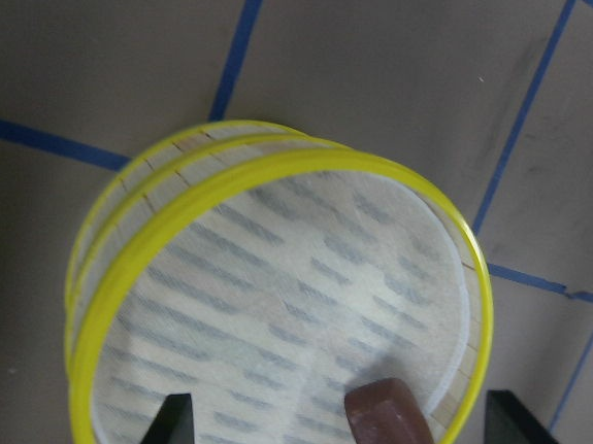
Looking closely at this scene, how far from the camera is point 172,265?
221 millimetres

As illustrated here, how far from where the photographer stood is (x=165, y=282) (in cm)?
22.2

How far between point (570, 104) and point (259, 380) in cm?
36.0

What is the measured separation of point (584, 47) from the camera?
1.337 ft

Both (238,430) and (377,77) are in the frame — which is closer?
(238,430)

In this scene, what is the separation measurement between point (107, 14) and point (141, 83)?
0.127 feet

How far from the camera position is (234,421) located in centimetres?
26.2

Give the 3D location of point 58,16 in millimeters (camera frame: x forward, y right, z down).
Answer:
(252, -124, -107)

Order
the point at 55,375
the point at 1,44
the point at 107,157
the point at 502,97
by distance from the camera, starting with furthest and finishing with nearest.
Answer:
the point at 502,97
the point at 55,375
the point at 107,157
the point at 1,44

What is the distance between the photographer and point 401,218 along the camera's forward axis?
0.265 metres

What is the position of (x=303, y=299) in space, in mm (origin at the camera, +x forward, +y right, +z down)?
(259, 4, 42)

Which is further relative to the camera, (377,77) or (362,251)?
(377,77)

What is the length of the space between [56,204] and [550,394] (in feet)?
1.775

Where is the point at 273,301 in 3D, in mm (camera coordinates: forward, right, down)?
(252, -12, 42)

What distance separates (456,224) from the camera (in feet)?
0.832

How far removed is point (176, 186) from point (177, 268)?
1.60 inches

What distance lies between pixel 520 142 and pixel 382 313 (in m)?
0.225

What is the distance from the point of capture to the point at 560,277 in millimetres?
485

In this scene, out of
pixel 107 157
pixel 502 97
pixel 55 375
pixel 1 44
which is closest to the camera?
pixel 1 44

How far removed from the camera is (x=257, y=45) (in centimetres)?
29.7

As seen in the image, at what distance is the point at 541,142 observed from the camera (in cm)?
42.0

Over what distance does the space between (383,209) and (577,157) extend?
28.7 centimetres

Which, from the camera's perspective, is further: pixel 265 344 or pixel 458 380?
pixel 458 380
